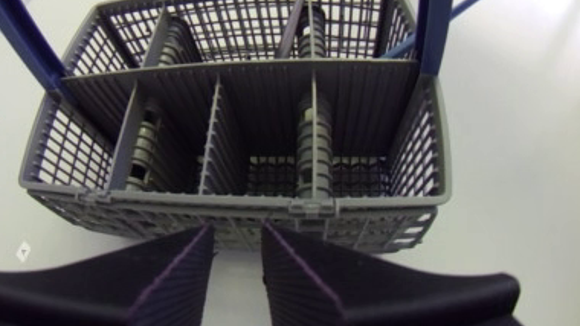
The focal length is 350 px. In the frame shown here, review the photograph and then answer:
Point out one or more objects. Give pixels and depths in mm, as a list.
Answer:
- basket (237,121): 207 mm

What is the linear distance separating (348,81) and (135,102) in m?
0.119

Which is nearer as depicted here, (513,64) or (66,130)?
(66,130)

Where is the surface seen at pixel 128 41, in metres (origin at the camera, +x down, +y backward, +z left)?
(-0.093, -0.233, 0.122)

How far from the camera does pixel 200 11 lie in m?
0.218

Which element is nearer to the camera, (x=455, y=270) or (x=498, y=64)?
(x=455, y=270)

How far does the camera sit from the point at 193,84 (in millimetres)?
184

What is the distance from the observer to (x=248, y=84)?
0.183m

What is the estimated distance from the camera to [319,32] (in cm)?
20.6

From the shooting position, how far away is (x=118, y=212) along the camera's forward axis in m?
0.160

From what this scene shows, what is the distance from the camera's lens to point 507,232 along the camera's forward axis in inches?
9.34

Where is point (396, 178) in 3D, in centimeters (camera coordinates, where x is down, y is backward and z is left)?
(1.1, -21.5, -6.8)

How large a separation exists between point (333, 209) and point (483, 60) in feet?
0.918

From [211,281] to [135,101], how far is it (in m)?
0.139

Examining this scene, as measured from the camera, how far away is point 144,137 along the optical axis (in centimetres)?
18.5

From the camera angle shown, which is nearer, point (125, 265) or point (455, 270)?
point (125, 265)

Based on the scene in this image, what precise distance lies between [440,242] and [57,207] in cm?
26.0

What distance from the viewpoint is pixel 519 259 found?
0.227 metres
